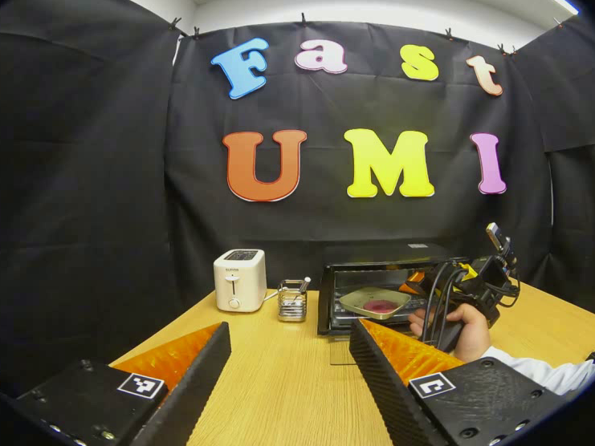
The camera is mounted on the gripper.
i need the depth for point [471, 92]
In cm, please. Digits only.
77.3
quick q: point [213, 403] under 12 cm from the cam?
no
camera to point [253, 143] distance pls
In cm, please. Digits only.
90.5
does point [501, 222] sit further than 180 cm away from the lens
no
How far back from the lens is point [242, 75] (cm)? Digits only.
90.0
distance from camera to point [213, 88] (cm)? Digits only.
90.5
